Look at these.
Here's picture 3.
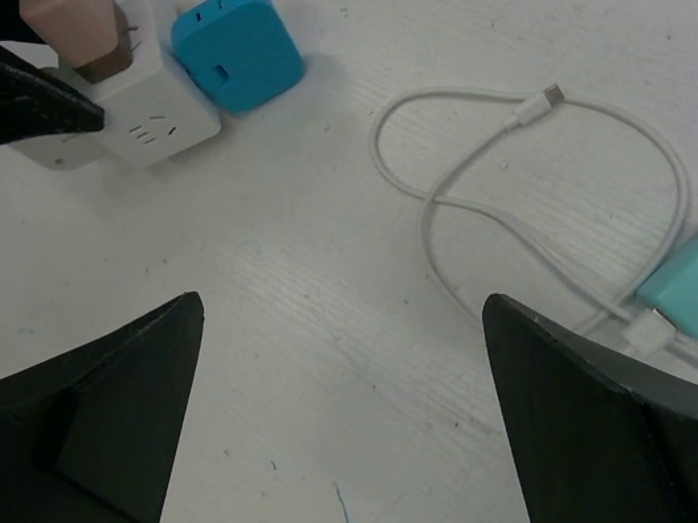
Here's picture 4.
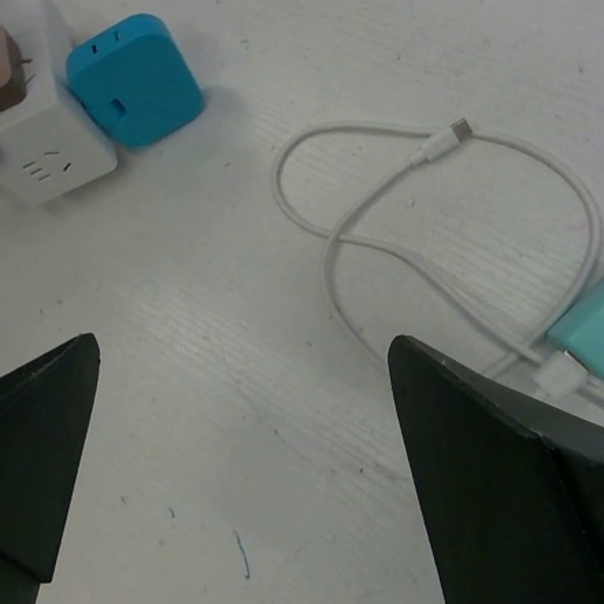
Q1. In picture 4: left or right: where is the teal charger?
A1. left

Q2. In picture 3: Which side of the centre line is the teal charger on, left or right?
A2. left

